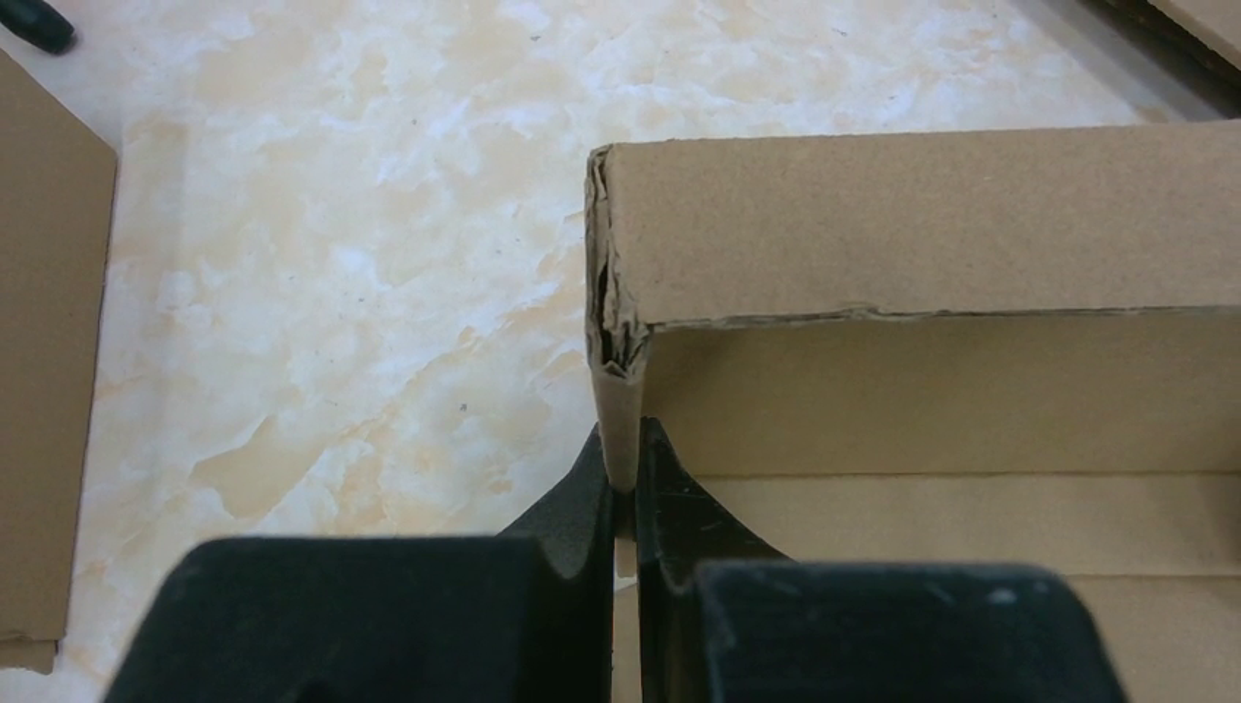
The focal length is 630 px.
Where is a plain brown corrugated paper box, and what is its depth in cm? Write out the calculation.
Location: (57, 164)
Opposite edges: (57, 103), (57, 639)
Size in pixels = 639 - 103 = 536 px
Real size ≈ 18.0 cm
Distance = focal length · real size / size in pixels = 630 · 18.0 / 536 = 21.2 cm
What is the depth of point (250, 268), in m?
0.23
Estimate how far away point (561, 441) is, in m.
0.20
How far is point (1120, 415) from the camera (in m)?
0.15
